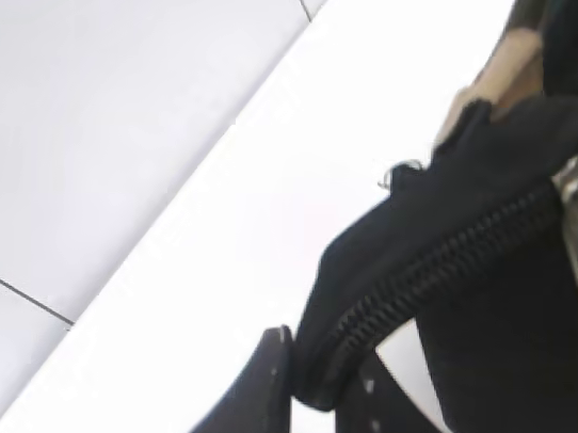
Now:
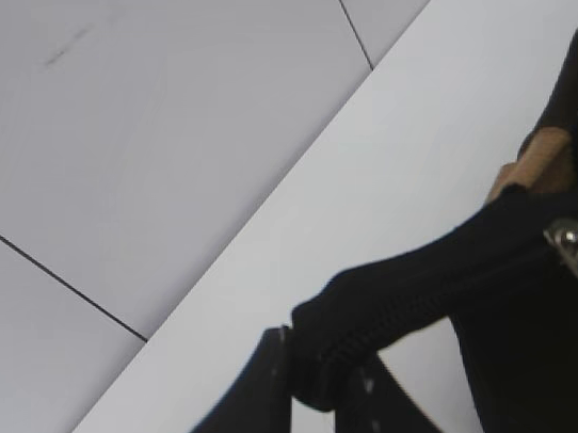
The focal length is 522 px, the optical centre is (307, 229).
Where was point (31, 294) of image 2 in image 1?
out of view
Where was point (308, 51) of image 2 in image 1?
out of view
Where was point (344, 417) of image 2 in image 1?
on the gripper
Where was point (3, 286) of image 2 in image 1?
out of view
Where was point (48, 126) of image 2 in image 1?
out of view
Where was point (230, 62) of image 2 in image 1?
out of view
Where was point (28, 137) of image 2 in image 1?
out of view
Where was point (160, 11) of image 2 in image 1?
out of view
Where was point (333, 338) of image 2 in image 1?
moved
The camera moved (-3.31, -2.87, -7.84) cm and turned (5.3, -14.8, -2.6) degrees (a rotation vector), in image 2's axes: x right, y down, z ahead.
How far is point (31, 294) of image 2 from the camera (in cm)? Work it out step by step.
Match in image 1: out of view, so can't triangulate
Estimated depth ≈ 40.0 cm
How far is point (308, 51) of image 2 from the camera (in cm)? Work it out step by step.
Match in image 1: out of view, so can't triangulate
Estimated depth ≈ 52.7 cm
